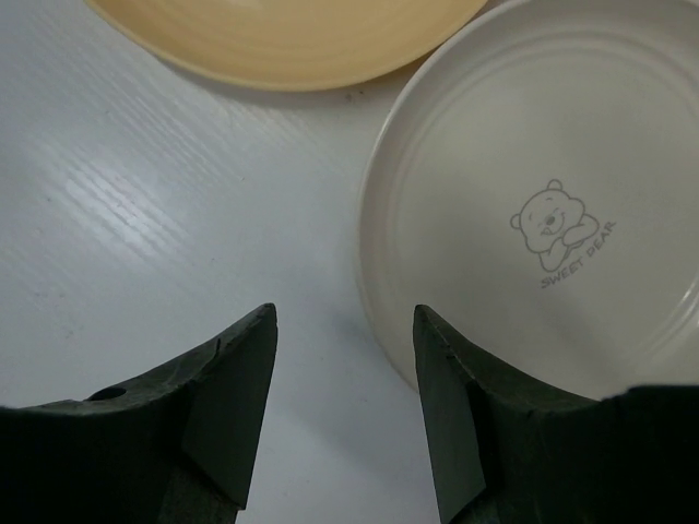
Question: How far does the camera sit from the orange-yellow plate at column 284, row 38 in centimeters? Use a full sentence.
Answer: The camera sees the orange-yellow plate at column 284, row 38 at a depth of 16.8 cm.

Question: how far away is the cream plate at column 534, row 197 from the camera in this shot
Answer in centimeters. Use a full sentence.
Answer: In camera coordinates, the cream plate at column 534, row 197 has a depth of 19.4 cm.

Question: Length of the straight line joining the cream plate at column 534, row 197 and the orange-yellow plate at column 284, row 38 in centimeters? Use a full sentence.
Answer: The segment joining the cream plate at column 534, row 197 and the orange-yellow plate at column 284, row 38 has a length of 12.7 cm.

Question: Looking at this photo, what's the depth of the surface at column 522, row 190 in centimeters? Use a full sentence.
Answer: The camera sees the surface at column 522, row 190 at a depth of 19.3 cm.

